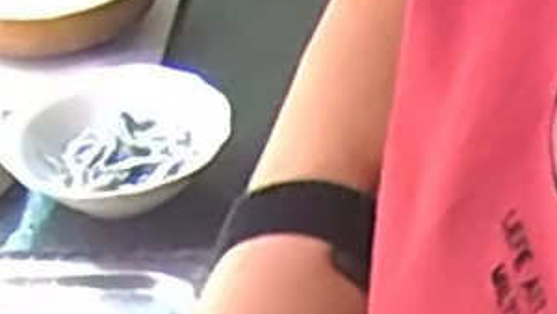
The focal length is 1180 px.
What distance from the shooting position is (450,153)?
0.26m

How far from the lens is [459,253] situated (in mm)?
247

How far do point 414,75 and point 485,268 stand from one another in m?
0.07

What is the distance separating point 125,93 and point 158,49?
0.298ft

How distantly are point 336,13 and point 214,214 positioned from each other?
323mm

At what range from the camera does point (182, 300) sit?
0.66m

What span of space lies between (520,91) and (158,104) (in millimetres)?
541

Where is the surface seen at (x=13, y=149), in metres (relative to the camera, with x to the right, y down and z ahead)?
(-0.163, -0.005, 0.725)

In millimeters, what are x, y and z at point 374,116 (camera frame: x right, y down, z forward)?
(29, -12, 363)

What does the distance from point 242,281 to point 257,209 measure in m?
0.03

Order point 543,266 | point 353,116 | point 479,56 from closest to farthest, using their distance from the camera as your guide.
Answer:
point 543,266, point 479,56, point 353,116

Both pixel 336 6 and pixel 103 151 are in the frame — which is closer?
pixel 336 6

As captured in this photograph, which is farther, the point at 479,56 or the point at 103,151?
the point at 103,151

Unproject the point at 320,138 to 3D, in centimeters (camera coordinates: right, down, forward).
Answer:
(1.3, -0.6, 37.0)

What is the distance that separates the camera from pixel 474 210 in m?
0.24

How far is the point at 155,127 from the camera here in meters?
0.75

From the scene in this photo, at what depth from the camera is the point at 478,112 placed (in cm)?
25.2

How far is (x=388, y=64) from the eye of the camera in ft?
1.21

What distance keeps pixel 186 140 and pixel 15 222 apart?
0.382 feet

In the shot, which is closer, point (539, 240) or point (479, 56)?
point (539, 240)

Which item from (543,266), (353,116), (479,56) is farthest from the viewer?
(353,116)

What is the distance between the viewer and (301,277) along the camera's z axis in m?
0.34

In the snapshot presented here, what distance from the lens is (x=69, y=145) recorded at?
742 millimetres
